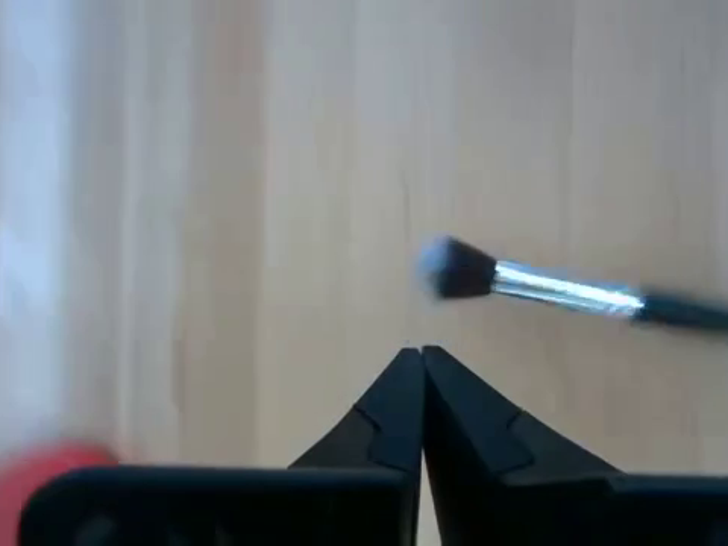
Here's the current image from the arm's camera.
(1) Tell me if point [18, 55] is farther away than point [448, 125]. (Y/N)
Solution: Y
(2) How far off is point [718, 52] from whoever took this picture?
Solution: Approx. 172 mm
(3) Of point [187, 399] and point [637, 170], which one is farther from the camera?
Solution: Point [187, 399]
(4) What's the z-distance of point [475, 87] from the camera?
Solution: Approx. 204 mm
